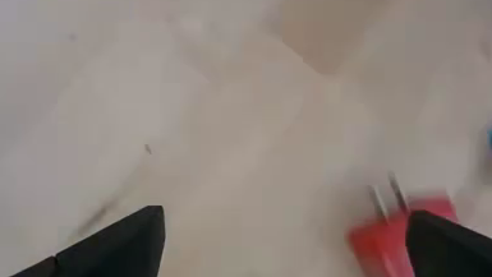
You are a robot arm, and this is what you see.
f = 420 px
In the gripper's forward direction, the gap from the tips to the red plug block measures 0.064 m.
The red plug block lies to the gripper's right.
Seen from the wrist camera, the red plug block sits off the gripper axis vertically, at 0.043 m down.
